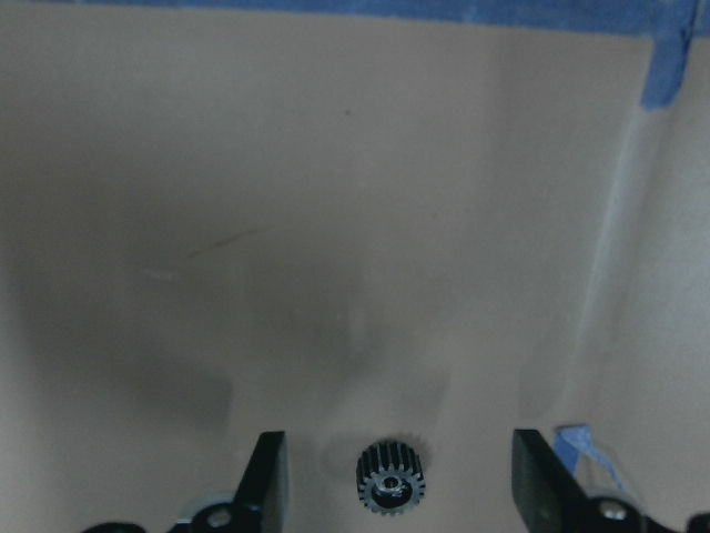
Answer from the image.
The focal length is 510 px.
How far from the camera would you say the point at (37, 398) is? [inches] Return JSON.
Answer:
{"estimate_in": 6.2}
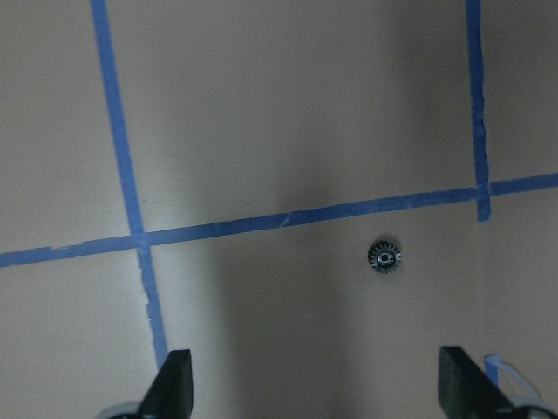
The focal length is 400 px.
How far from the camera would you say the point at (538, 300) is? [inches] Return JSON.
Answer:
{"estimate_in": 11.7}
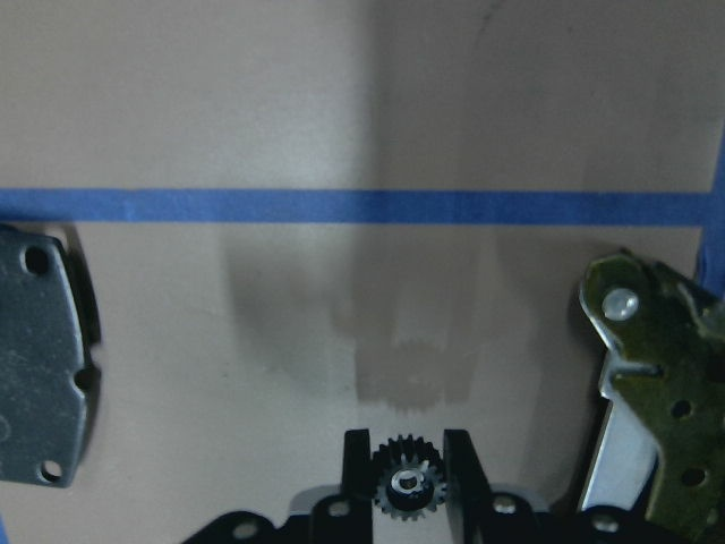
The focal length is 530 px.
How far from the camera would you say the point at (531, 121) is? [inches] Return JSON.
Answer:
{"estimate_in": 5.5}
